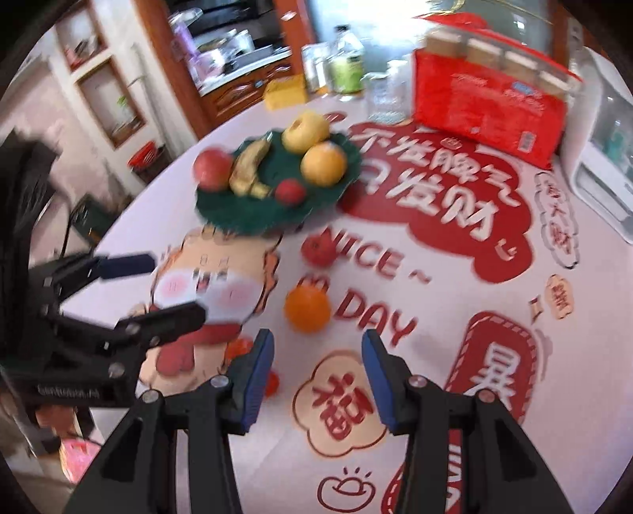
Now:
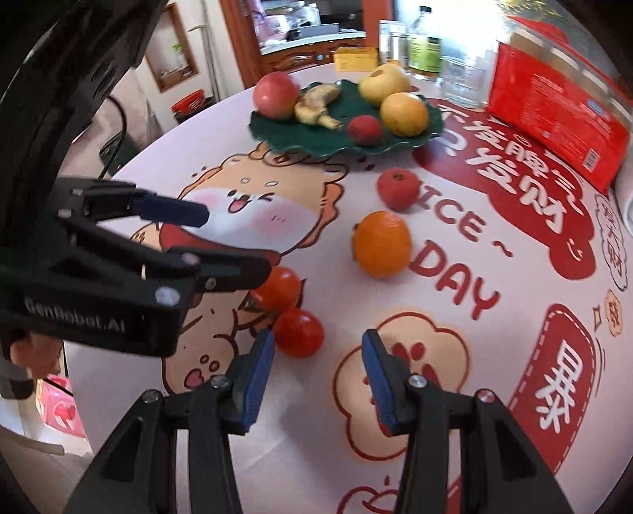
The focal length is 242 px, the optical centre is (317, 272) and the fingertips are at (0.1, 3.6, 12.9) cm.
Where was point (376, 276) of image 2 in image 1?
[308, 331]
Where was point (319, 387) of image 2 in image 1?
[284, 413]
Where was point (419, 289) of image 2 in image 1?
[344, 332]
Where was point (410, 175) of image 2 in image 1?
[325, 239]
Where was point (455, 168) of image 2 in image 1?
[376, 205]
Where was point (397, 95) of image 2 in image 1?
[313, 149]
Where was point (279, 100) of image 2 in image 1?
[216, 175]
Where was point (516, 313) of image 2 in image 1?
[435, 332]
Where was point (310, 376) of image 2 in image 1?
[276, 406]
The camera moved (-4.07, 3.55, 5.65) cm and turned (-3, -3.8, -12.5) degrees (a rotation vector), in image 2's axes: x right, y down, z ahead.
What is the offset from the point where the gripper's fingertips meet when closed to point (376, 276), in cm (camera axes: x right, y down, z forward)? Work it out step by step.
In image 1: (308, 331)
Lens distortion: small
With the camera's turn undone = (308, 331) rotated by (3, 3.8, 12.5) degrees = (313, 316)
Disparity in x = 313 - 376 = -63 px
Pixels from centre = 313 - 317 = -4 px
Depth = (focal length * move right - pixels from centre * move ahead) / disparity = (242 * (-4.07) - (-4) * 5.65) / (-63) = (-984.94 - (-22.6)) / (-63) = -962.34 / (-63) = 15.3 cm
Right of the camera = (x - centre x) * depth / focal length = (376 - 317) * 15.3 / 242 = 3.7 cm
Down from the camera = (y - centre y) * depth / focal length = (276 - 272) * 15.3 / 242 = 0.3 cm
From the fingertips = (right, down, depth) - fingertips = (3.7, 0.3, 15.3) - (0.1, 3.6, 12.9) = (3.6, -3.3, 2.4) cm
Between the fingers? no
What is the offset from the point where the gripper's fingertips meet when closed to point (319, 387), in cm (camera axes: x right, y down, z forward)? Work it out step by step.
In image 1: (284, 413)
Lens distortion: too large to triangulate
Depth ~ 12.7 cm
Right of the camera ~ 0.1 cm
Down from the camera ~ 6.6 cm
From the fingertips = (right, down, depth) - fingertips = (0.1, 6.6, 12.7) - (0.1, 3.6, 12.9) = (0.0, 3.0, -0.2) cm
Between the fingers? no
